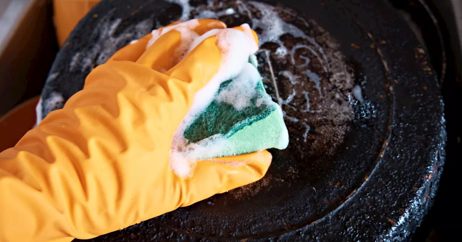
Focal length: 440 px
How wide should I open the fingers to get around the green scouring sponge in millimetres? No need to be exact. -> About 65 millimetres
